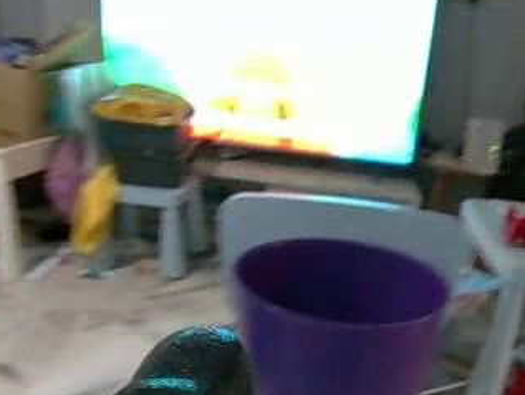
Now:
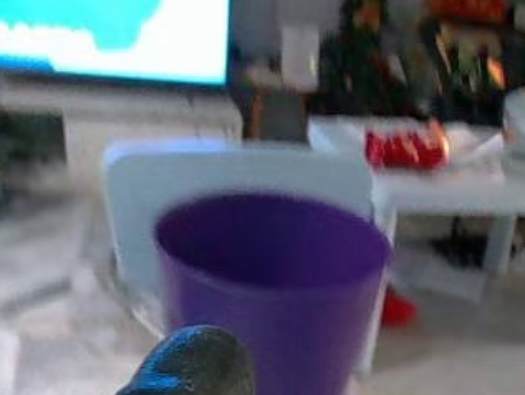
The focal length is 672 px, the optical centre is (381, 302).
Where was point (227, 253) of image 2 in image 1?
[319, 294]
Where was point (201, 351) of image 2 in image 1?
on the gripper
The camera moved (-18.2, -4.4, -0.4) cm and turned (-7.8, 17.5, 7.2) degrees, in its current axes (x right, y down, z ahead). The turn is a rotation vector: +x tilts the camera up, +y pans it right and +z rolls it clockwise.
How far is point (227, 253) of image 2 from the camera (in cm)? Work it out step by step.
Match in image 1: (319, 294)
Lens distortion: small
Corrected for the turn = (319, 294) rotated by (7.8, -17.5, -7.2) degrees = (91, 219)
Disparity in x = 91 - 227 = -136 px
Pixels from centre = 91 - 381 = -290 px
Depth = (focal length · move right - pixels from centre · move ahead) / disparity = (672 · (-18.2) - (-290) · (-0.4)) / (-136) = (-12230.4 - 116) / (-136) = -12346.4 / (-136) = 90.8 cm
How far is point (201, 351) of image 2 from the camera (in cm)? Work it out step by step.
Match in image 1: it moves with the camera, so can't triangulate
Depth by eye ≈ 8.9 cm
